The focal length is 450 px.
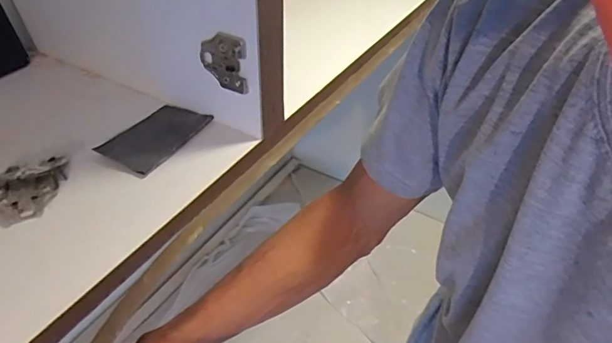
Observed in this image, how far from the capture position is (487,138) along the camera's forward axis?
25.6cm

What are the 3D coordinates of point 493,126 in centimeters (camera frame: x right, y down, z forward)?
(10.6, -2.5, 25.5)

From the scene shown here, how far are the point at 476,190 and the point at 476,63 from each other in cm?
7.7

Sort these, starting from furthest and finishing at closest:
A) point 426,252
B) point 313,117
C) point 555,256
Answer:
1. point 426,252
2. point 313,117
3. point 555,256

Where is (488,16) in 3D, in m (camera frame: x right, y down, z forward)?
(0.105, -0.089, 0.258)

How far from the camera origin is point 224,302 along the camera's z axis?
420mm

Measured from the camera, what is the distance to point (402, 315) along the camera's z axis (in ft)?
3.281

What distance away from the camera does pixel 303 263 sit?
43.6cm

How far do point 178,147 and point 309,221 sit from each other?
146 millimetres

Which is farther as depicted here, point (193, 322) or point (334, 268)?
point (334, 268)

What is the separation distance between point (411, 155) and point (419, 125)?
27 millimetres

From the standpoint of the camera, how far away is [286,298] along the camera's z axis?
433 millimetres

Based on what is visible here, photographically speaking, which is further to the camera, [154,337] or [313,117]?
[313,117]

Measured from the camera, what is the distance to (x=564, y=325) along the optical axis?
0.236 metres

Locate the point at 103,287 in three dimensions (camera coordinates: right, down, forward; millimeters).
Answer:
(-143, 82, 317)

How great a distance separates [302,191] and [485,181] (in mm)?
981

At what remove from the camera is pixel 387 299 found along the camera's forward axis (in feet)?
3.345

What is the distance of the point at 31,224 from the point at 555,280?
14.53 inches

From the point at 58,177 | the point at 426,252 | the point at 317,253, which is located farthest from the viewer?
the point at 426,252

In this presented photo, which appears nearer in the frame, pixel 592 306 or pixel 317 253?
pixel 592 306

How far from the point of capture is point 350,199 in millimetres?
439

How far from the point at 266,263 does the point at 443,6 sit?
274mm

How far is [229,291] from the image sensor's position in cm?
42.6
